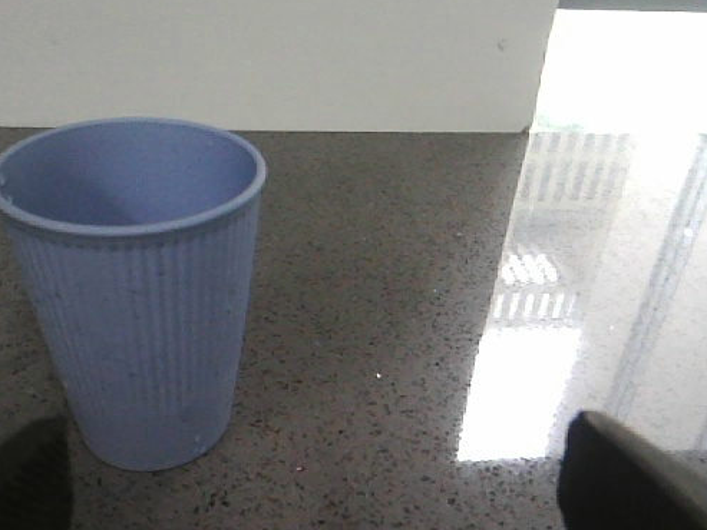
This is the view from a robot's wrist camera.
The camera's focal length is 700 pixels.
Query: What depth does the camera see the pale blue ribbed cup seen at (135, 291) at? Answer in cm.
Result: 19.7
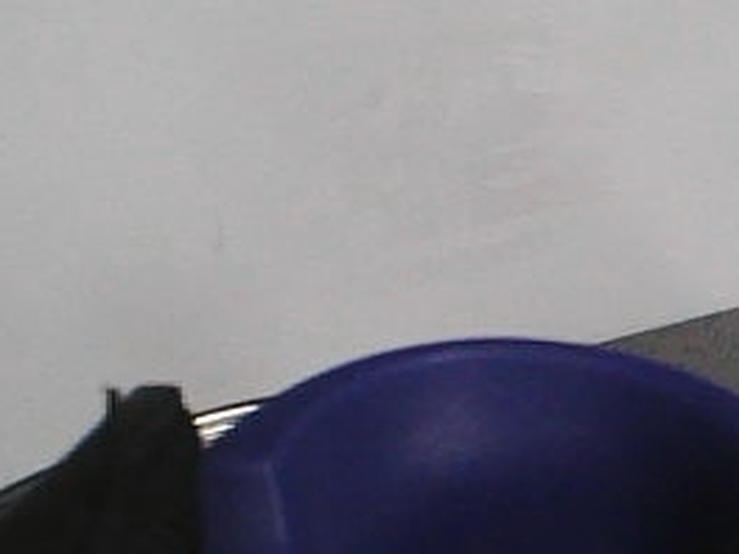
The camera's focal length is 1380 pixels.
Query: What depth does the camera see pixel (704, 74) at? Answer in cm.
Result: 41.7
